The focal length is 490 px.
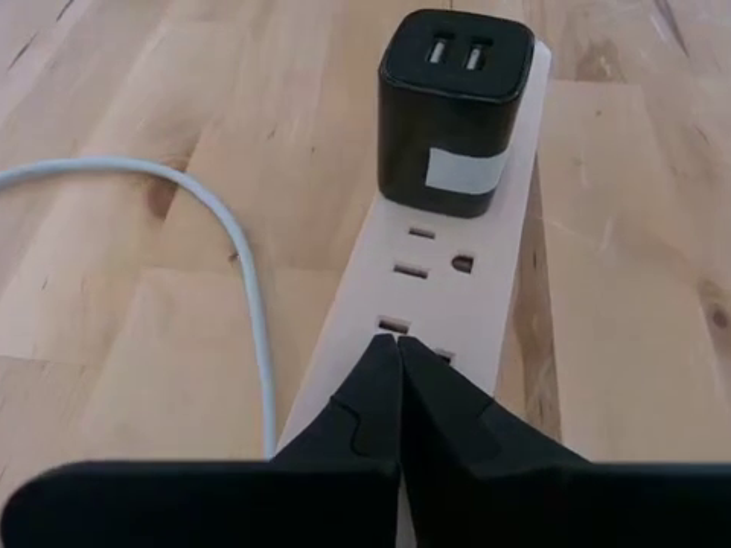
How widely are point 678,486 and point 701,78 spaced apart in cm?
18.5

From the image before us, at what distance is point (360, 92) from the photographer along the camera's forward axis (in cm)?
16.8

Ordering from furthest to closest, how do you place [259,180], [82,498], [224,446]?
[259,180] > [224,446] > [82,498]

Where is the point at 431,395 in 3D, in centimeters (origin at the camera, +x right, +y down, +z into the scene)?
(1.0, 1.9, 7.8)

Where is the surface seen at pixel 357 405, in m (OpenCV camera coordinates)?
(-0.001, 0.019, 0.072)

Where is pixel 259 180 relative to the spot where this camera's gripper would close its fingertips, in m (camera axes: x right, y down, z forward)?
(-0.039, -0.048, 0.037)

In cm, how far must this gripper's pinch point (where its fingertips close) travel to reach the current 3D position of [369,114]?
9.0

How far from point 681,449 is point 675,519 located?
0.08 m

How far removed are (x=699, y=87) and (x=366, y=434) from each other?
6.95 inches

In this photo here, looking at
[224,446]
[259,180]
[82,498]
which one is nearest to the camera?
[82,498]

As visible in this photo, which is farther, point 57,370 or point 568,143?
point 568,143

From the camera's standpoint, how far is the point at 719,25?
0.19m

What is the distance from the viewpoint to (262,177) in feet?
0.48

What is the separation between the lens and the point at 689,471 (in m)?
0.04

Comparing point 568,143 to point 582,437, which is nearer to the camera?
point 582,437

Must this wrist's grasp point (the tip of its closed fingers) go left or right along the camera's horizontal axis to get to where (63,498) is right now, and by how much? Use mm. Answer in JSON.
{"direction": "left", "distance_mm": 29}

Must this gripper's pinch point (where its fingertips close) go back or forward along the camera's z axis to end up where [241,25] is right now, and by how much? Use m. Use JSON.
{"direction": "forward", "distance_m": 0.073}

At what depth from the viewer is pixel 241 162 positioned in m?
0.15

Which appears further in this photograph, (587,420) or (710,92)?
(710,92)

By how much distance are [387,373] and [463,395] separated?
0.01 m

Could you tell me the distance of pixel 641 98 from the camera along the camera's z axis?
6.56 inches

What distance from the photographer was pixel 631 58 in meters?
0.18

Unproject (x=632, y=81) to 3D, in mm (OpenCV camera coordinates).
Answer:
(92, -66, 171)

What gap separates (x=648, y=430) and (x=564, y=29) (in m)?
0.15

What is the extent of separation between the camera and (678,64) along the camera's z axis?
6.93 inches

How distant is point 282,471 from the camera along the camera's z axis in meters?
0.03
